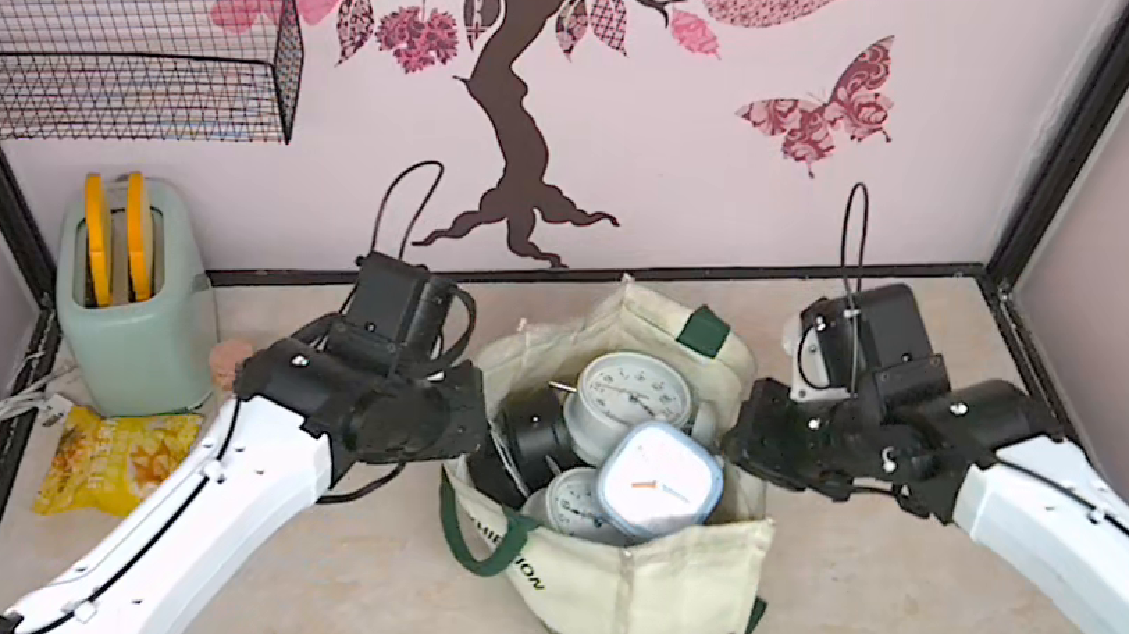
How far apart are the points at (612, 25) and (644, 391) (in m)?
0.40
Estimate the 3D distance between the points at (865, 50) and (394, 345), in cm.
72.1
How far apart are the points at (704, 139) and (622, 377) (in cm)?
37.6
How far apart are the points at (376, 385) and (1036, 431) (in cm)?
37.8
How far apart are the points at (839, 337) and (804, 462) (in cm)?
10.7
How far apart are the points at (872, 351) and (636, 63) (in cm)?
54.6
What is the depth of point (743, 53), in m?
1.07
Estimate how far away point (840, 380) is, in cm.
66.7
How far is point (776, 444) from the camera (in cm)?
74.1
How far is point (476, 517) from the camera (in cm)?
82.0
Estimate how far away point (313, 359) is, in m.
0.59
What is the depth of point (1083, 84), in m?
1.08
